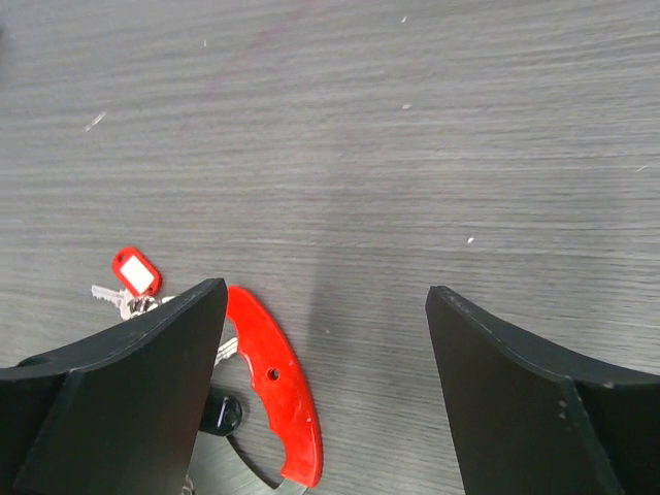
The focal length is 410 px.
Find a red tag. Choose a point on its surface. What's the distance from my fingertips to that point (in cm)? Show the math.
Where the fingertips would meet: pixel (324, 296), depth ≈ 14.9 cm
Red tag: pixel (142, 281), depth ≈ 26.6 cm
Ahead = object depth - fingertip depth = 26.6 - 14.9 = 11.7 cm
Right of the fingertips ≈ -12.2 cm
Down from the fingertips ≈ 0.5 cm
Distance = √(ahead² + right² + down²) = √(11.7² + (-12.2)² + 0.5²) = 16.9 cm
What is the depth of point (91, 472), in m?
0.07
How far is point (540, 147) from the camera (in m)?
0.21
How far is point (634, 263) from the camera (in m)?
0.18
